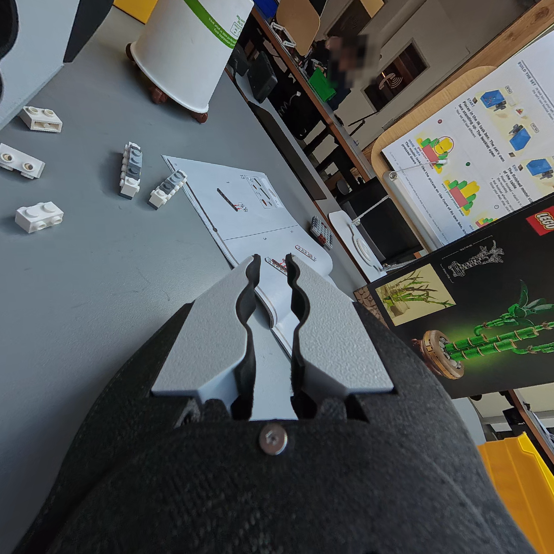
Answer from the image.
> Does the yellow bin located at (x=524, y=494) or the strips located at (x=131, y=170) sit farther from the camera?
The yellow bin, by depth.
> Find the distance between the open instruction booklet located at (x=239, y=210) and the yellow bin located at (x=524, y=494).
18.1 inches
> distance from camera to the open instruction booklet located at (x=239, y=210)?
It's 10.6 inches away.
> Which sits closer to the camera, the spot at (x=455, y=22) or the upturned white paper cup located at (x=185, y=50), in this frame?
The upturned white paper cup located at (x=185, y=50) is the nearer one.
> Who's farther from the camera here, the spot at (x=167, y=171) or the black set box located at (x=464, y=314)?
The farther one is the black set box located at (x=464, y=314).
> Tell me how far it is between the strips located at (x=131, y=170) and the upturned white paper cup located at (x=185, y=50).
It's about 6.2 inches.
